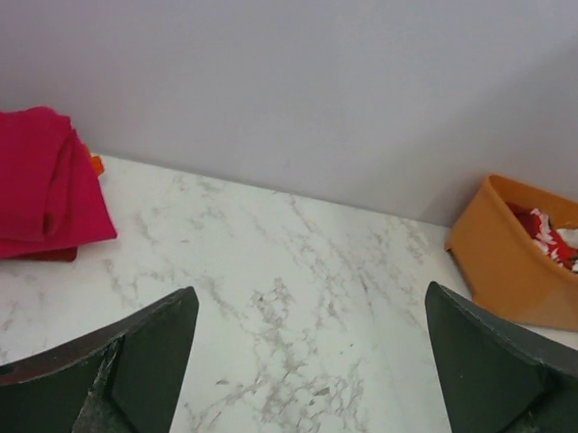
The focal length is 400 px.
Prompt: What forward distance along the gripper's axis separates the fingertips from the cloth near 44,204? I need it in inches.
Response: ~9.0 in

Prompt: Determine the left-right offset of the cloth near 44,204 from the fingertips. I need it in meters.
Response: Left 0.289 m

